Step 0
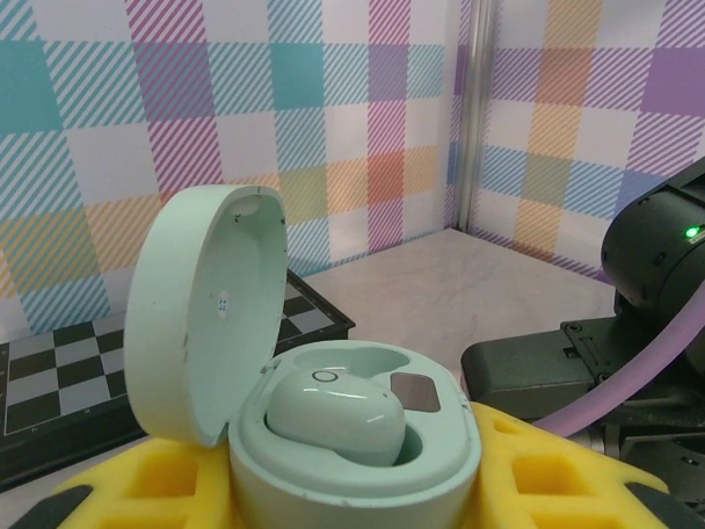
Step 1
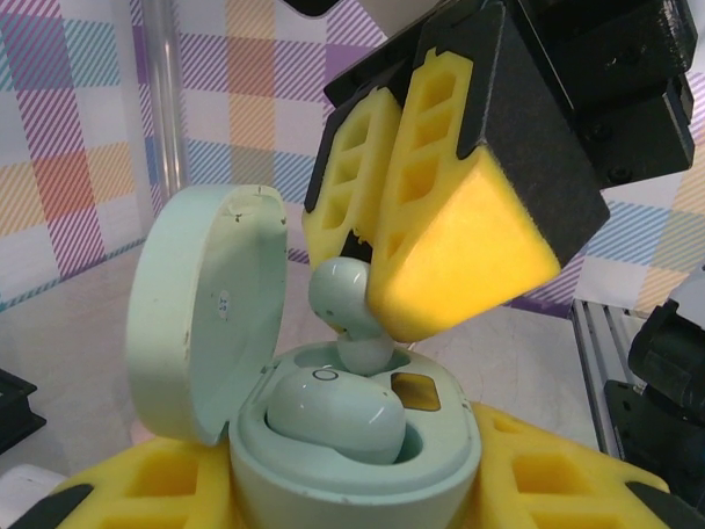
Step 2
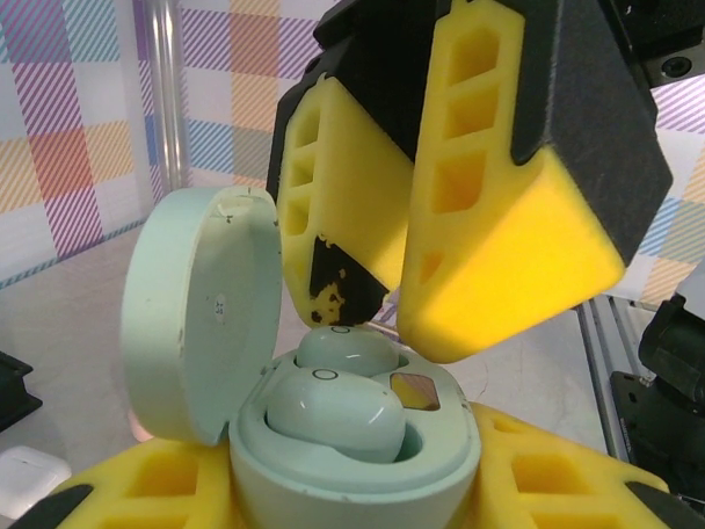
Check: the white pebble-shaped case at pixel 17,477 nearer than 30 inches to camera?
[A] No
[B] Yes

[B]

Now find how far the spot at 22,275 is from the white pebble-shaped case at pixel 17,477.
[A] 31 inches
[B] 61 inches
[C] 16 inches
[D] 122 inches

[C]

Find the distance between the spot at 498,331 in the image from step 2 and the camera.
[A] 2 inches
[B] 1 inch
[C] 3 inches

[C]

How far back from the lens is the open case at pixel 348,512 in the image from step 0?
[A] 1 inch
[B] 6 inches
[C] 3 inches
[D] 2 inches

[D]

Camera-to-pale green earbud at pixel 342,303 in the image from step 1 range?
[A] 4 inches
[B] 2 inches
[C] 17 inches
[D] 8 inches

[A]

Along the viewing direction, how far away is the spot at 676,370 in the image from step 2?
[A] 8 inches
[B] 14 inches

[B]

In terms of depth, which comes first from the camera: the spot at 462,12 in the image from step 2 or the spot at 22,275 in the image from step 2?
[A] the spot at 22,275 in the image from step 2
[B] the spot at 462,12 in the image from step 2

[B]

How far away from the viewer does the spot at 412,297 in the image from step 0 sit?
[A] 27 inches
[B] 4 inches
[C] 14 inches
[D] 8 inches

[A]

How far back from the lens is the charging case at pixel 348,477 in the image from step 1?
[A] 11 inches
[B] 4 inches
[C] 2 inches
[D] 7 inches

[C]

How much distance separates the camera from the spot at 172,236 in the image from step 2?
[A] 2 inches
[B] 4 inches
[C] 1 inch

[A]

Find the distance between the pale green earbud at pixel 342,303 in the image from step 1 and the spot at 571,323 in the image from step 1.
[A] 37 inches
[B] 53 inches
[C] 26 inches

[C]

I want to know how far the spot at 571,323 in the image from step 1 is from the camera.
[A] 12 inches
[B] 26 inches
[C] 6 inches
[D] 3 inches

[B]

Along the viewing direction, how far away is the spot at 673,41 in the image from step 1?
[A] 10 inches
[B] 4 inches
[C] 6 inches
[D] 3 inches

[B]

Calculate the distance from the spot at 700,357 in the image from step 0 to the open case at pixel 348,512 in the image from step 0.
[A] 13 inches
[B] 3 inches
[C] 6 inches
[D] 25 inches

[C]

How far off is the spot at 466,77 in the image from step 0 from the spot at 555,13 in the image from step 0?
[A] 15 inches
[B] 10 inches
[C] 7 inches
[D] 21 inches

[C]

